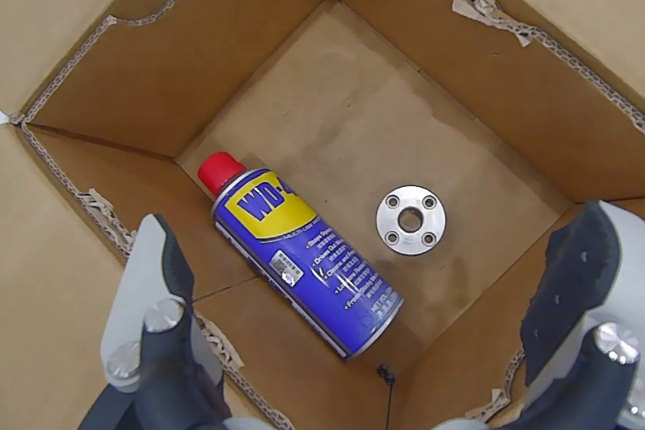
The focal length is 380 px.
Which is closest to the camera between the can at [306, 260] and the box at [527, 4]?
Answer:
box
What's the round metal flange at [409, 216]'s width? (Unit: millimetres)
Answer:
56
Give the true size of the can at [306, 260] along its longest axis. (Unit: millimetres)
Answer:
196
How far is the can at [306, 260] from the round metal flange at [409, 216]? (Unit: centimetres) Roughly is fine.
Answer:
10
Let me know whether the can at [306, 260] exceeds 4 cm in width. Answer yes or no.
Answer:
Yes
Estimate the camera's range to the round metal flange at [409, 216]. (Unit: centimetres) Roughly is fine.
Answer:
32
